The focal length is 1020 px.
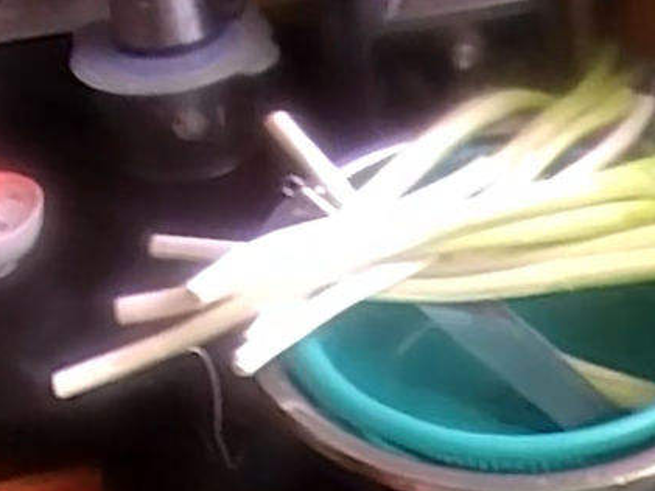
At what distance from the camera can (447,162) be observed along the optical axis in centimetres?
73.5

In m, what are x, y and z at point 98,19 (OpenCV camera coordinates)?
(-0.213, -0.213, 0.970)

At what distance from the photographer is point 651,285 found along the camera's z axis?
2.067 ft

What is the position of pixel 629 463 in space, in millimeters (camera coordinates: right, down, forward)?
(156, 112, 531)

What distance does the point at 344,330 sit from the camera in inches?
27.54

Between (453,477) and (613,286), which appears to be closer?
(453,477)

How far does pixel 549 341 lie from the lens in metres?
0.67

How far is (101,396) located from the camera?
86.9cm

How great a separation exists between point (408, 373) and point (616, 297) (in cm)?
16.2

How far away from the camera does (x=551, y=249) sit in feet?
2.10

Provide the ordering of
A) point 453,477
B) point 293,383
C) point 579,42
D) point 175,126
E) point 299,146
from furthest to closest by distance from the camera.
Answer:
point 175,126 > point 579,42 > point 299,146 > point 293,383 > point 453,477

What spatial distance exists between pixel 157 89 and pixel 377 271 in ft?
1.18

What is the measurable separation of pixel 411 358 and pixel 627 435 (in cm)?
19.1

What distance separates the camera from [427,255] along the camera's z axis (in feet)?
2.10

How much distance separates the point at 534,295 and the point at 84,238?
0.42 metres

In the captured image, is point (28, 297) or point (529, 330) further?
point (28, 297)

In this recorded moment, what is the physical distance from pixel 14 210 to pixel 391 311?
40.6 cm

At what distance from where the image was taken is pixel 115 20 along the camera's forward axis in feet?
3.15

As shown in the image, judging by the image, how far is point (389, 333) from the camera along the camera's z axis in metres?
0.70

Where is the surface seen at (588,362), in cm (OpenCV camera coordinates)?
(17.4, 7.8, 68.0)

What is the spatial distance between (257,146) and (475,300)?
1.325 ft

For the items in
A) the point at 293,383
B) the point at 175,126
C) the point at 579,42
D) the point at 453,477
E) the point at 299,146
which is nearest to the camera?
the point at 453,477

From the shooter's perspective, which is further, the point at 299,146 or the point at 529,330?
the point at 299,146
